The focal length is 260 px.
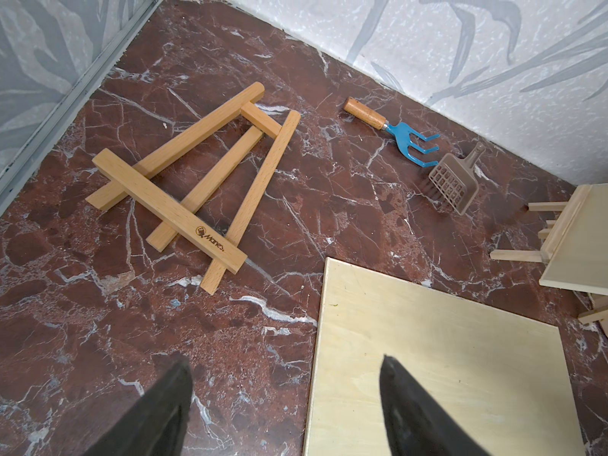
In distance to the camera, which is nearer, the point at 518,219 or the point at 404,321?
the point at 404,321

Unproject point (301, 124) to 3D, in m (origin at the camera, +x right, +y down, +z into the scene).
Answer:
(-0.006, -0.163, 0.432)

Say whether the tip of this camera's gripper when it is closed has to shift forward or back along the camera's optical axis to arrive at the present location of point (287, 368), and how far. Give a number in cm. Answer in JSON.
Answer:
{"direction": "forward", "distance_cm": 21.1}

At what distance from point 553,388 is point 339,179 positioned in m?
0.467

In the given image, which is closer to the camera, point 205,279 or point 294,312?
point 205,279

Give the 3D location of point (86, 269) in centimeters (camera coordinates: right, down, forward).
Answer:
(-23.7, 4.2, 26.0)

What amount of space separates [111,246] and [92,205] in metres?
0.048

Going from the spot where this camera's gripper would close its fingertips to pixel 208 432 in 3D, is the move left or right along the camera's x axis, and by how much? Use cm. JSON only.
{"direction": "left", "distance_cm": 9.2}

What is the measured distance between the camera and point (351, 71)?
522 mm

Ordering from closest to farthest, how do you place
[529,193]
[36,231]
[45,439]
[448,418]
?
[448,418]
[45,439]
[36,231]
[529,193]

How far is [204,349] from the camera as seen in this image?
280 mm

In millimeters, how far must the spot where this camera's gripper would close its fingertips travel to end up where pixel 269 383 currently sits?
234

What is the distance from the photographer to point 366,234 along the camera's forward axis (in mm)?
410

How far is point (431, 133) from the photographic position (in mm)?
549

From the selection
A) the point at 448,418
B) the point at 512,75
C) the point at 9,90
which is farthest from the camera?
the point at 512,75

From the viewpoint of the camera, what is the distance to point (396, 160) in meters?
0.486

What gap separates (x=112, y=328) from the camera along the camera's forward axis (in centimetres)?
25.4

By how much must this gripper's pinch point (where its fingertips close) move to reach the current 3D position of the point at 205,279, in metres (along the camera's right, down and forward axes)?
(-0.105, 0.005, 0.187)

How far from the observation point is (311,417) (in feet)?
0.968

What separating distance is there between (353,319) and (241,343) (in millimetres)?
150

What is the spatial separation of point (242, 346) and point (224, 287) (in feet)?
0.220

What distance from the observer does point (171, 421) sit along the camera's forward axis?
78mm

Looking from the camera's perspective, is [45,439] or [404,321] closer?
[45,439]

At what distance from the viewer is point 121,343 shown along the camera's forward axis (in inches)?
9.95

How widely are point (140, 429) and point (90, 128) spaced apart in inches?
14.74

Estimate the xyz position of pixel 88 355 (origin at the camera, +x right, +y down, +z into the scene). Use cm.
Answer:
(-21.6, 11.9, 24.0)

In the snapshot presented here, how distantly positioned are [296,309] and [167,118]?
0.305 metres
